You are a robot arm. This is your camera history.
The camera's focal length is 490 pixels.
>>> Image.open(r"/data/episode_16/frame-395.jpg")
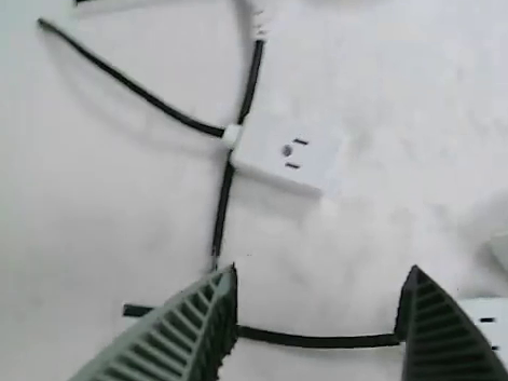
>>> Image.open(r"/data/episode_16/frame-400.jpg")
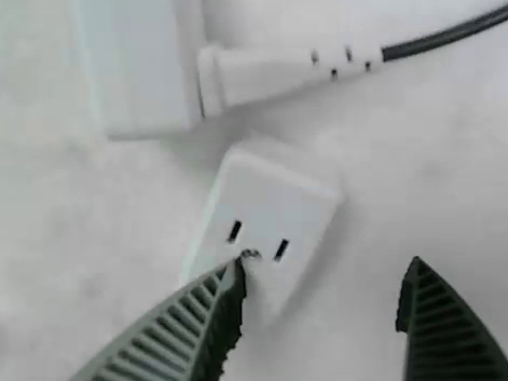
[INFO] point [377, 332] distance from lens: 14.5 centimeters
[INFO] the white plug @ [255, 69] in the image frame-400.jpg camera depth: 10.4 centimeters
